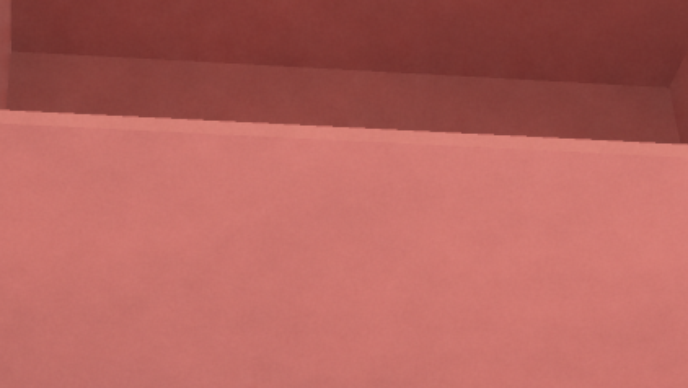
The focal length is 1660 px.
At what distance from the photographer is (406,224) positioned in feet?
1.53

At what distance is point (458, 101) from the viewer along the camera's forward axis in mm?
724

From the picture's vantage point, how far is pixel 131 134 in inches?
16.77

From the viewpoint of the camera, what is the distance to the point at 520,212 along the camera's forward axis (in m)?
0.47

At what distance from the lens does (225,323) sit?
0.51 metres
